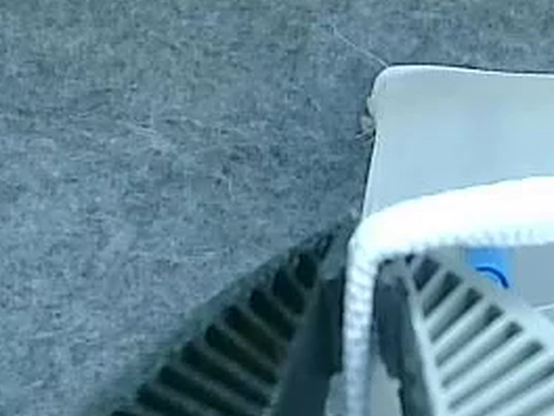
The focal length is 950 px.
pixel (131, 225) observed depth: 27.5 cm
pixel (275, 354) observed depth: 10.9 cm
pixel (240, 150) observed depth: 27.4 cm
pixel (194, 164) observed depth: 27.5 cm
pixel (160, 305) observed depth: 27.3 cm
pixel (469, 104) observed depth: 25.5 cm
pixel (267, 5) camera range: 27.5 cm
